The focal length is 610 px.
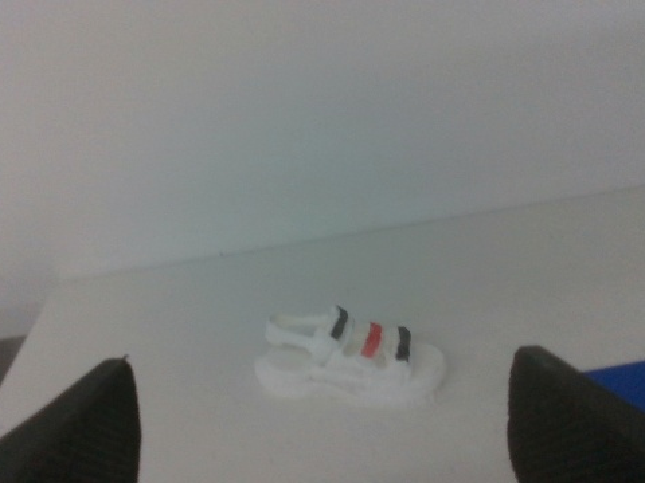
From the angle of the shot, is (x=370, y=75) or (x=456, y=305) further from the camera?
(x=370, y=75)

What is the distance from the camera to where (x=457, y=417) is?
38.2 cm

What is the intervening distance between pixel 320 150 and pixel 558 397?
20.61 inches

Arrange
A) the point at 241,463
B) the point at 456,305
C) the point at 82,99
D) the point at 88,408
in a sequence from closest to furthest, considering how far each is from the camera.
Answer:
the point at 88,408, the point at 241,463, the point at 456,305, the point at 82,99

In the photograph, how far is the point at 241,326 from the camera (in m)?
0.51

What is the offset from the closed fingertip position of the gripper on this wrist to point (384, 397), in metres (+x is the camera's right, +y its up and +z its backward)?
(0.040, -0.075, -0.286)

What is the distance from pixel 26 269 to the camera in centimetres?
62.6

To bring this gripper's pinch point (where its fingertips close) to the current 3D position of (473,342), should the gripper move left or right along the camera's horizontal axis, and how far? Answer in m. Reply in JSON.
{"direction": "right", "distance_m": 0.110}

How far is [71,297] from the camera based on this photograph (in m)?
0.59

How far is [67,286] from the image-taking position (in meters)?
0.62

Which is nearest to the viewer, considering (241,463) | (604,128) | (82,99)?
(241,463)

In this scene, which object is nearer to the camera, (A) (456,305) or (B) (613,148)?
(A) (456,305)

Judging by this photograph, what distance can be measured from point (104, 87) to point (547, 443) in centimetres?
54.1

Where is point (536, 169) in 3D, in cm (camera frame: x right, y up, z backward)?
(22.6, 7.6, -64.8)

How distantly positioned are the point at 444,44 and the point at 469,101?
0.205 feet

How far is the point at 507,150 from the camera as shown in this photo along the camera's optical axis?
63.4cm

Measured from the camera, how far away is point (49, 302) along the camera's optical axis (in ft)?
1.93

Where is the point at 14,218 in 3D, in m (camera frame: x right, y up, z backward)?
(-0.306, 0.023, -0.600)

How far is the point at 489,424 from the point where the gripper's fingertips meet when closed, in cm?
28.6

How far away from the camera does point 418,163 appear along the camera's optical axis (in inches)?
24.69

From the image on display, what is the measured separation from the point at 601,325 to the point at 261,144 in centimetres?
33.9

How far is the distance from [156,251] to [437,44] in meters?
0.35

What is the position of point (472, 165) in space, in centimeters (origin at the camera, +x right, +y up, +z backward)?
(15.6, 7.9, -63.7)

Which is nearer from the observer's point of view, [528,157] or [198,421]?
[198,421]

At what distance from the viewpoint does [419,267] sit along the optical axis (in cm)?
56.4

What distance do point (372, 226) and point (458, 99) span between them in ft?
0.51

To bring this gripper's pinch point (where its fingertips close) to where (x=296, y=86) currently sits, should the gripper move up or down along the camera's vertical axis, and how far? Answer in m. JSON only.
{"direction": "up", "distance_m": 0.176}
